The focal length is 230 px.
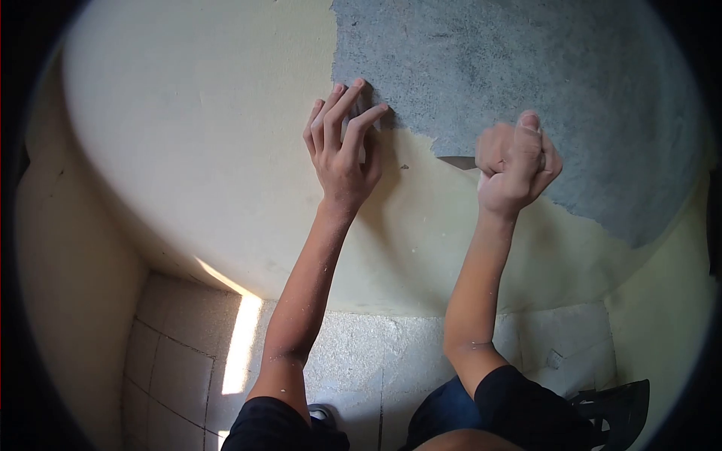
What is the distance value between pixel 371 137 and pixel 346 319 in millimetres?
705

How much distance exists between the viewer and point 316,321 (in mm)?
327

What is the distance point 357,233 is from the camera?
17.83 inches

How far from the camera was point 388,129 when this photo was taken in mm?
285

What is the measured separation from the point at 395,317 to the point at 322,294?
570 millimetres

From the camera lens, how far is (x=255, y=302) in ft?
2.568

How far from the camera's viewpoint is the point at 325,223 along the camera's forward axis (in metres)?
0.329

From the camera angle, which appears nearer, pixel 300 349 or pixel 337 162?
pixel 337 162

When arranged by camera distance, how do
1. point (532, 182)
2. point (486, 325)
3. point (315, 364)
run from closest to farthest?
point (532, 182) → point (486, 325) → point (315, 364)

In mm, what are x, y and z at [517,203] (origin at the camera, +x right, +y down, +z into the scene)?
(129, -17, 172)

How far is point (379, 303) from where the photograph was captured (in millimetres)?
734

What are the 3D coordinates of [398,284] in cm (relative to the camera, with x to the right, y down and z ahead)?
(8.0, 16.7, 62.0)

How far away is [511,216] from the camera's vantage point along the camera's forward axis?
20.0 centimetres

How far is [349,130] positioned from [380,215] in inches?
7.71

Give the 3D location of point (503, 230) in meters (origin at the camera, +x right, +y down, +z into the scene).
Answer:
(0.142, 0.008, 0.217)

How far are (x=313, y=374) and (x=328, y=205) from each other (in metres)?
0.641

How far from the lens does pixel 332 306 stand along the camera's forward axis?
2.641ft

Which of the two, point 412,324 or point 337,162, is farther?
point 412,324

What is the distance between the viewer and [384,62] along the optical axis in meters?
0.217

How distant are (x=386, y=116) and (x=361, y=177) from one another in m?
0.086

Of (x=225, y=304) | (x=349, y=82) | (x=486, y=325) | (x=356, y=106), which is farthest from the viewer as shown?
(x=225, y=304)

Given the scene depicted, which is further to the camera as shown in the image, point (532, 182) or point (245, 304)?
point (245, 304)

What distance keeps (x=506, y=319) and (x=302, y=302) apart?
36.80 inches
